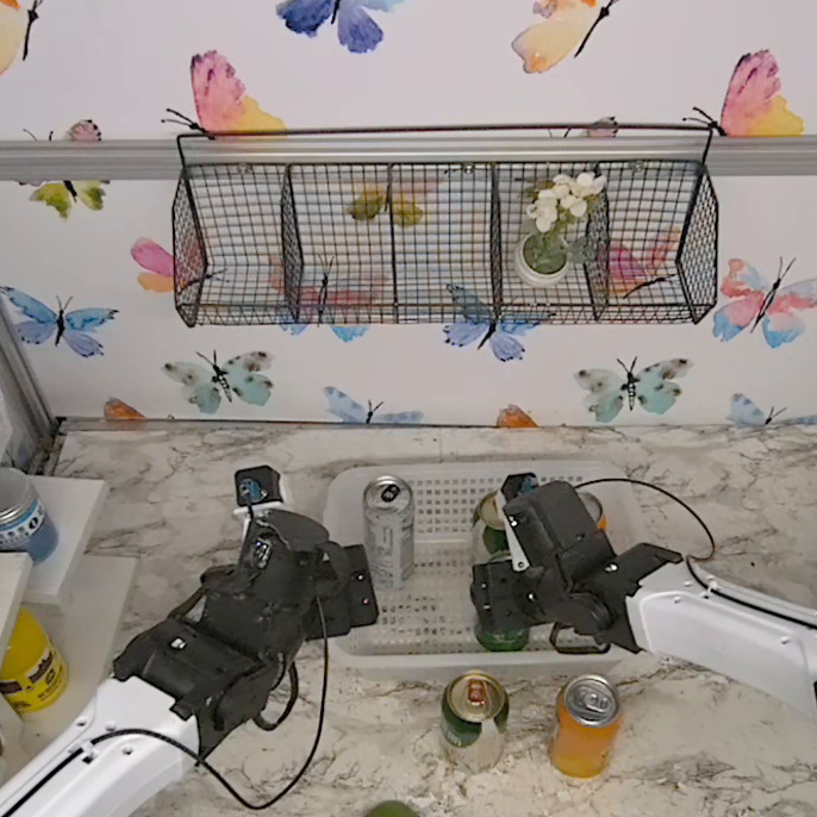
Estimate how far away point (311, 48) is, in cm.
89.2
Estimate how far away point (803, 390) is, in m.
1.201
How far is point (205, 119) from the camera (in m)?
0.947
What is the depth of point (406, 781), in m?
0.914
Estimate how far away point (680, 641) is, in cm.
63.9
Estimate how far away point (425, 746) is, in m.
0.940
